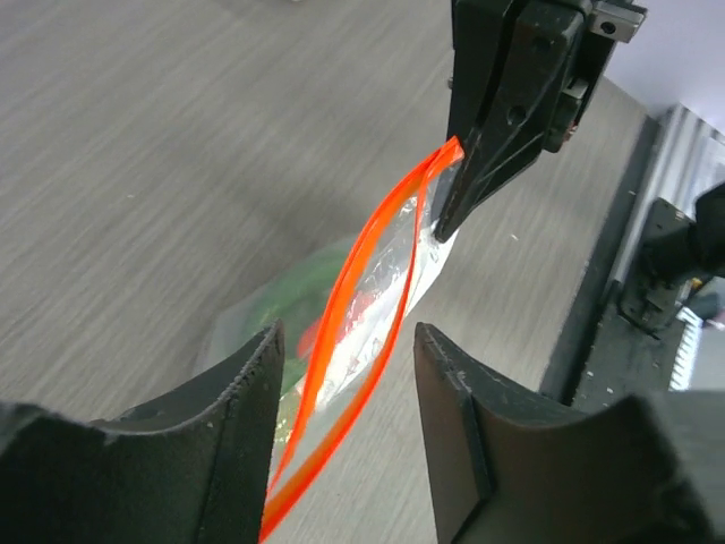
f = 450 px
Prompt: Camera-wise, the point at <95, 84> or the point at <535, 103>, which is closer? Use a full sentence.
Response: Of the point at <95, 84> and the point at <535, 103>, the one in front from the camera's view is the point at <535, 103>.

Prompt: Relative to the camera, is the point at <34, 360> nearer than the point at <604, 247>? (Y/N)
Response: Y

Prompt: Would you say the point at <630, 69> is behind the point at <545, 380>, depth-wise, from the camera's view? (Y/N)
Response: Y

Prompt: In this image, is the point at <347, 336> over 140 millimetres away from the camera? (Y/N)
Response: Y

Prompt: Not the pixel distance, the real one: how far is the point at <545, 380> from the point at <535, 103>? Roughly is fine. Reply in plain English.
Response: Straight-line distance, the point at <545, 380> to the point at <535, 103>: 357 millimetres.

